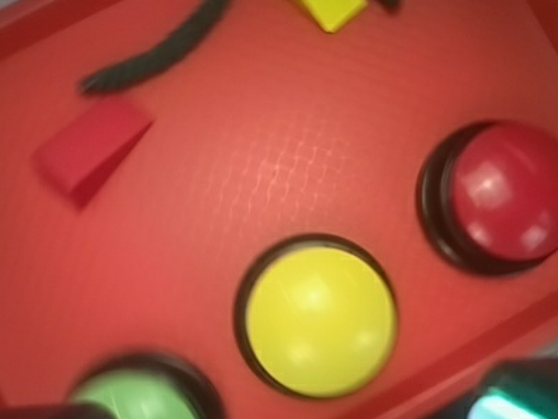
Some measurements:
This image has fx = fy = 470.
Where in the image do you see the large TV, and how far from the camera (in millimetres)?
There isn't a large TV in this view.

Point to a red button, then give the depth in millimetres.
(509, 191), 230 mm

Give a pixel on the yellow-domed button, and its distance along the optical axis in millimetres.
(318, 319), 215 mm

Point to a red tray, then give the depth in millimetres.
(232, 189), 265 mm

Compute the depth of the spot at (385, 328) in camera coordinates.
About 220 mm from the camera.

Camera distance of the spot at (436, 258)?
Approximately 259 mm.

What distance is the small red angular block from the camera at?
258 mm or so.

